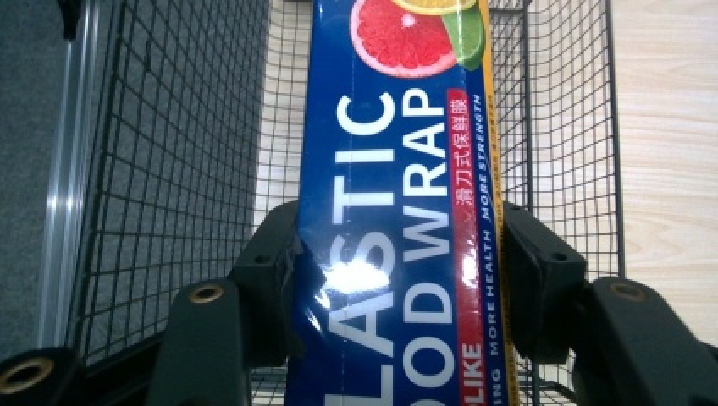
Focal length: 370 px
Hey, which is nearer the camera, the spot at (2, 142) or the blue plastic food wrap box located at (398, 210)? Answer: The blue plastic food wrap box located at (398, 210) sits closer.
Taking the spot at (535, 58) as the reference, how far behind it is the spot at (83, 29) in depth? Answer: Looks like 81.1 centimetres.
i need the depth for the spot at (276, 247) Answer: It's about 7.7 centimetres away.
